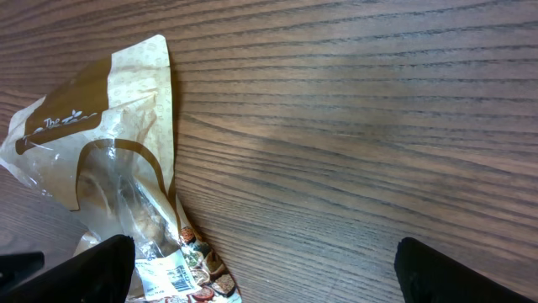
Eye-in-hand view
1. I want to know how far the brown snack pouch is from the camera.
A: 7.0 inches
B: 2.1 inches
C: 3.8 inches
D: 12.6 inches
A
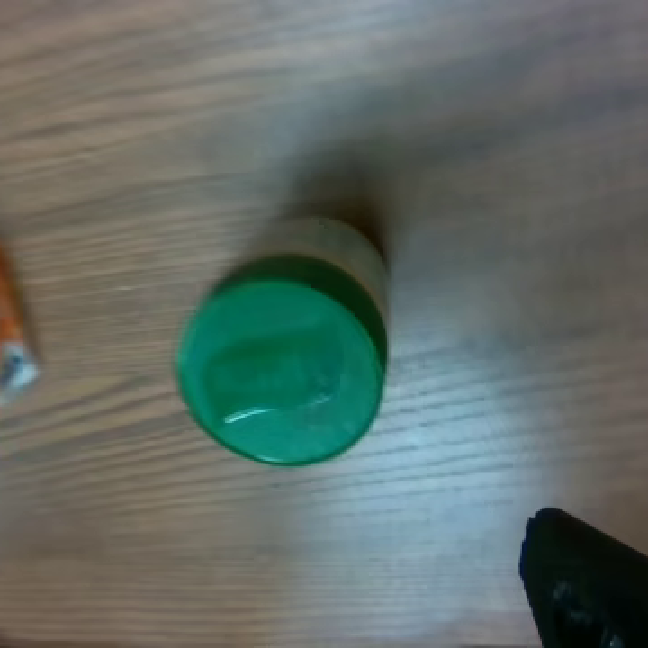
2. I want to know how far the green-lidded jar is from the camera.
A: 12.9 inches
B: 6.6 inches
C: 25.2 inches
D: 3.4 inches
B
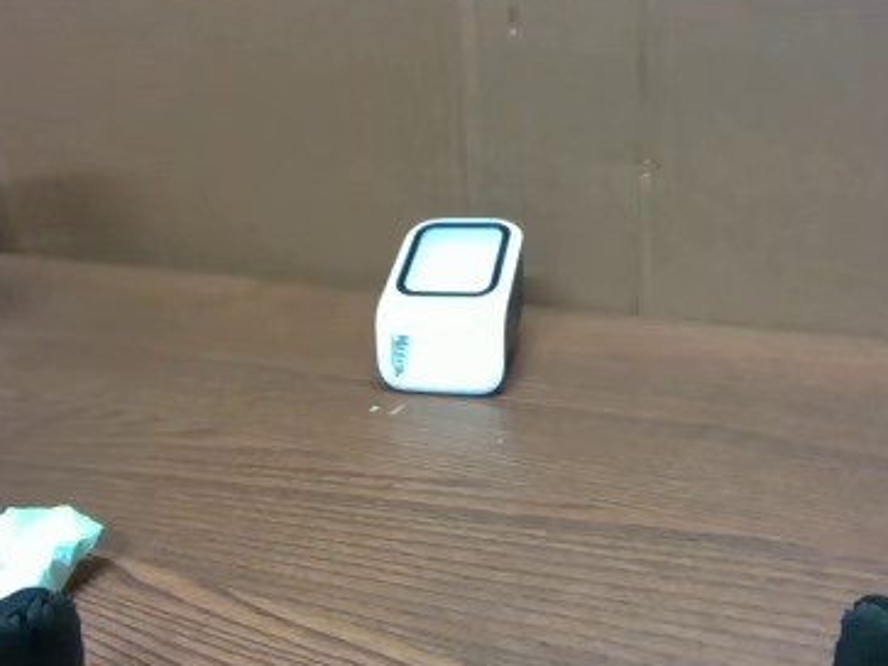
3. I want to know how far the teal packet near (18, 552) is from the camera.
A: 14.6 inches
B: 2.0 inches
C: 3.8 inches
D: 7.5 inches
A
